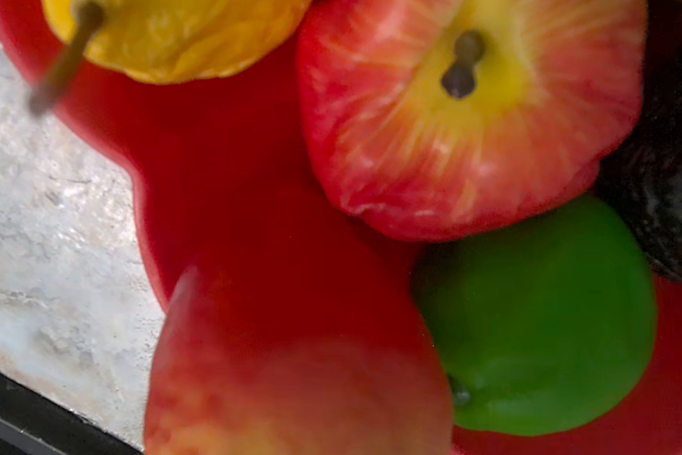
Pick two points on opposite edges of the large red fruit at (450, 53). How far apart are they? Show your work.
Physical size ~ 5.5 cm
Opposite edges: (297, 53), (642, 53)
Apparent size = 642 - 297 = 345 px
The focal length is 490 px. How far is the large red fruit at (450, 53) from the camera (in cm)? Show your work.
Depth = focal length * physical size / apparent size = 490 * 5.5 / 345 = 7.8 cm
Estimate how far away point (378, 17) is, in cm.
7.9
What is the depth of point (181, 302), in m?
0.096
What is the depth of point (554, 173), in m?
0.082
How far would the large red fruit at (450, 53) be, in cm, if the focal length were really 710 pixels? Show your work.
Depth = focal length * physical size / apparent size = 710 * 5.5 / 345 = 11.3 cm
